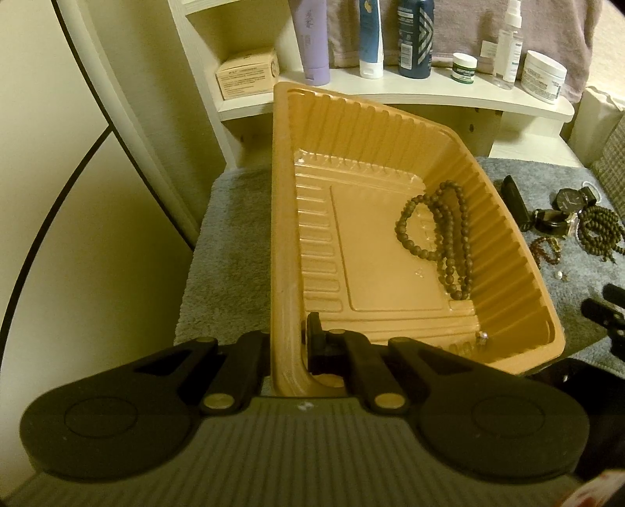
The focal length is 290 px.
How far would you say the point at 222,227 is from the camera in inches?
12.27

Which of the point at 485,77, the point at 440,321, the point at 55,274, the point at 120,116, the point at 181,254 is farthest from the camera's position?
the point at 181,254

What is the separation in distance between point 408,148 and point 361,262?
0.482 ft

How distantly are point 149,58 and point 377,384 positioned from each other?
17.28 inches

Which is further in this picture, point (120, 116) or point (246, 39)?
point (120, 116)

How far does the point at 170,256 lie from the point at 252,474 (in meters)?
0.508

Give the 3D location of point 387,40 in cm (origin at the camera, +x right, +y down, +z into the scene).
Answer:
(9.9, -24.6, 27.1)

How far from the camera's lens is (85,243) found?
28.7 centimetres

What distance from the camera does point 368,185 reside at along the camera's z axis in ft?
0.906

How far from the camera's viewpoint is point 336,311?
0.639 ft

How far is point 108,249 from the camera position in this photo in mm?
330

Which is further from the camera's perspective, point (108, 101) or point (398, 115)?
point (108, 101)

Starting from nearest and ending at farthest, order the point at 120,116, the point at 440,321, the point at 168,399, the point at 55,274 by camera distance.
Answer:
1. the point at 168,399
2. the point at 440,321
3. the point at 55,274
4. the point at 120,116

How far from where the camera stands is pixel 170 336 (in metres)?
0.469

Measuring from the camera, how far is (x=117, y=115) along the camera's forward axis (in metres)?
0.316

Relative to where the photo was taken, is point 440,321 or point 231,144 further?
point 231,144

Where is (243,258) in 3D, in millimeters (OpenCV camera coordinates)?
(-59, 9, 285)

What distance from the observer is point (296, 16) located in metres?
0.228

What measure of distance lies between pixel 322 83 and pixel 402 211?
6.54 inches

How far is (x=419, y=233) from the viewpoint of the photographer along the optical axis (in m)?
0.256

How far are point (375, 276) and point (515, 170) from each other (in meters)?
0.276

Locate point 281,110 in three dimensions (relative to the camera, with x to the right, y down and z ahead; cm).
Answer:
(-1.7, -10.5, 20.4)

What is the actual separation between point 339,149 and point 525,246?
198 mm
